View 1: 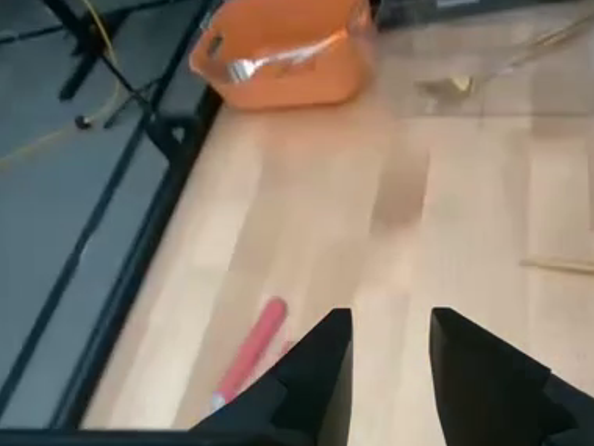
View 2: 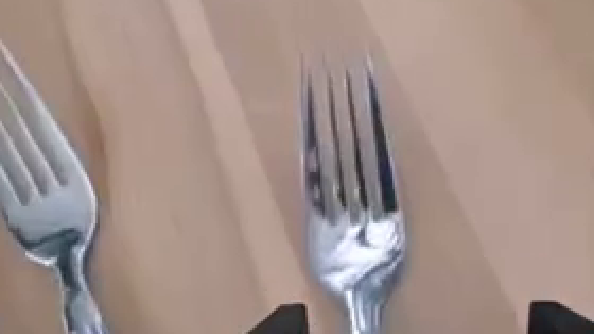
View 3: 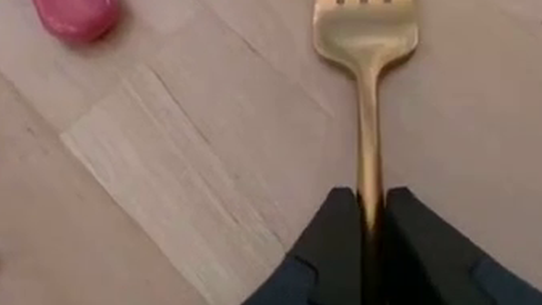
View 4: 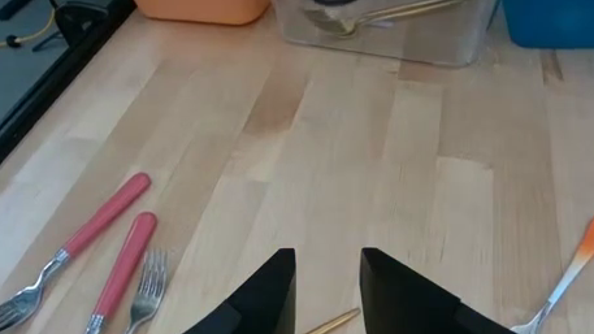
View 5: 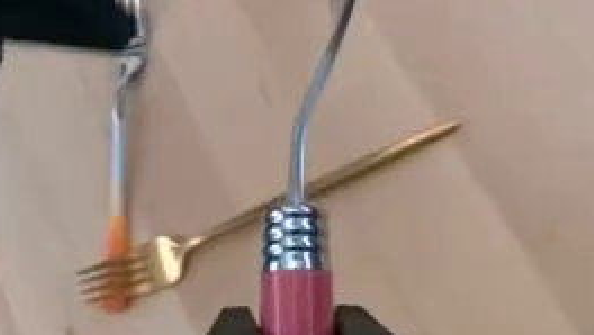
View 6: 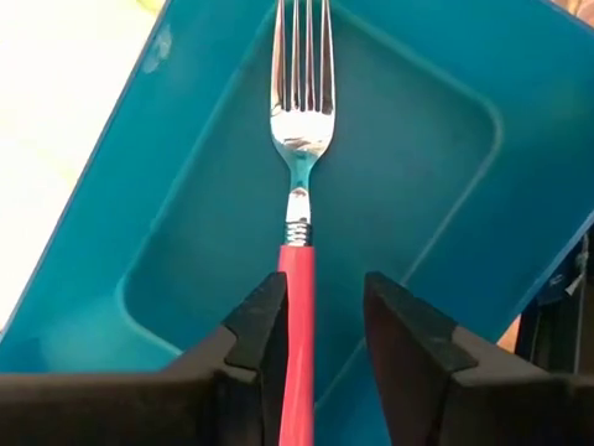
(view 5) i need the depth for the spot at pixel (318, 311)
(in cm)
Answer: 9.3
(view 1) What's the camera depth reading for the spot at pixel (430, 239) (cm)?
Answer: 43.7
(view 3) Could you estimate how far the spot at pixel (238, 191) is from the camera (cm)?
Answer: 11.3
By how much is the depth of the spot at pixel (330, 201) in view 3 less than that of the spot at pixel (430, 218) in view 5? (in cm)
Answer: 19.9
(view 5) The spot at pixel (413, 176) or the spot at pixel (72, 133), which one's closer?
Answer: spot at pixel (413, 176)
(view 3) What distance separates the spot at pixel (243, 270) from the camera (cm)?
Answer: 10.9
